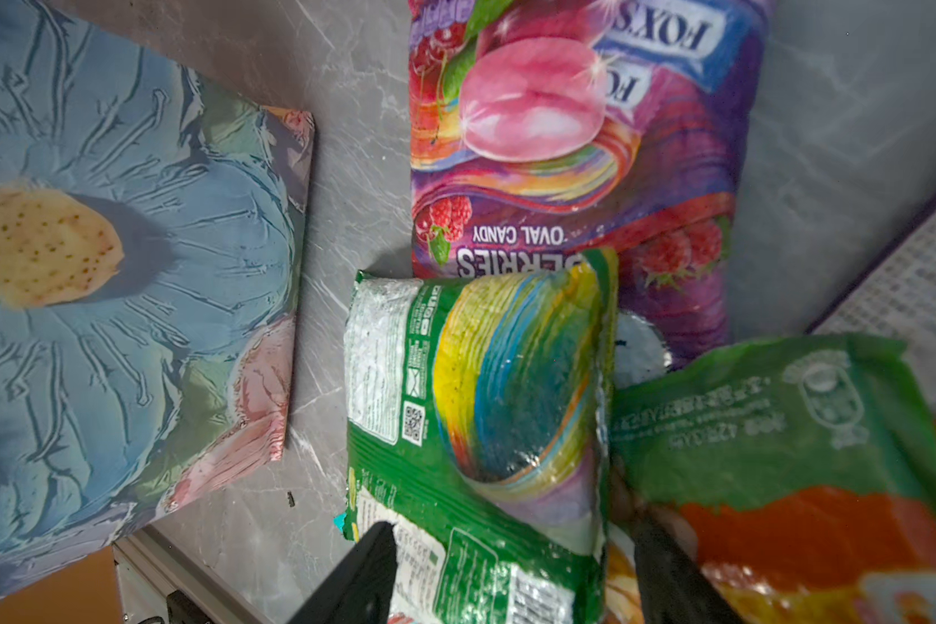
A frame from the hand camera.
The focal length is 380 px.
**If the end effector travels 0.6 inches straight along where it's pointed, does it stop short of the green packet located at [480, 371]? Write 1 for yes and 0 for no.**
1

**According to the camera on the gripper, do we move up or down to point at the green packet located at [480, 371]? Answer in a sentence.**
It's up.

